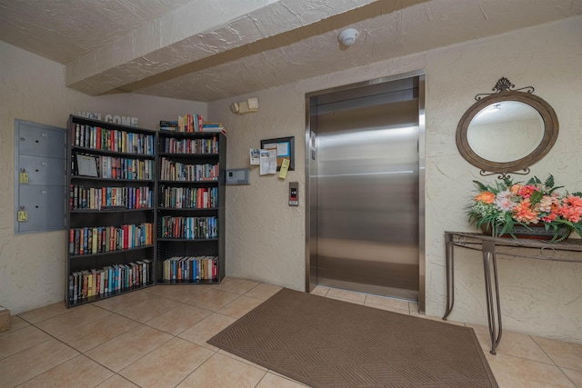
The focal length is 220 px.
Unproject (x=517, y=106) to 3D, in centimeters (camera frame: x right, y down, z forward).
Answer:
(175, -67, 169)

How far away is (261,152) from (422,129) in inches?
65.1

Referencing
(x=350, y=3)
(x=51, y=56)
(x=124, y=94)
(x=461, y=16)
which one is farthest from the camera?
(x=124, y=94)

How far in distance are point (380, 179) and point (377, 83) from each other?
95cm

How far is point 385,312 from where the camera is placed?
2.02 m

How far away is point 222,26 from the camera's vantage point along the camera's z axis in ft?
4.71

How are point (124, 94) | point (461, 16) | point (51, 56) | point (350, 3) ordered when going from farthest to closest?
point (124, 94)
point (51, 56)
point (461, 16)
point (350, 3)

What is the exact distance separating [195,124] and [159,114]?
0.67 m

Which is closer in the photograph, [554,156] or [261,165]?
[554,156]

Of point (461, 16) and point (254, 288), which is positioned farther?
point (254, 288)

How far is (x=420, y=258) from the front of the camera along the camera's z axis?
6.48 ft

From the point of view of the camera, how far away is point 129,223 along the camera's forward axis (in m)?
2.63

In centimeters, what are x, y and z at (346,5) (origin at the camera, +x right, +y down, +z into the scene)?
(32, -111, 129)

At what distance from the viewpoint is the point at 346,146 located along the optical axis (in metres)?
2.49

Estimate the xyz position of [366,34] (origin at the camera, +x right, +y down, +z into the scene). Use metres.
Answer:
(0.60, -1.26, 1.73)

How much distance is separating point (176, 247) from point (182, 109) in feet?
6.08

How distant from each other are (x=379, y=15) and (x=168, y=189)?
8.78ft

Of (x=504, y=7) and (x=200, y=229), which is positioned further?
(x=200, y=229)

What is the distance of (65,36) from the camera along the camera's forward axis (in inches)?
70.7

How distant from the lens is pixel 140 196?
2.52m

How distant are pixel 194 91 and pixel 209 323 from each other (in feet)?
8.39

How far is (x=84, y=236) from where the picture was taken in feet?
7.09

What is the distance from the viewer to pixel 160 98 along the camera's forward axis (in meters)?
2.88
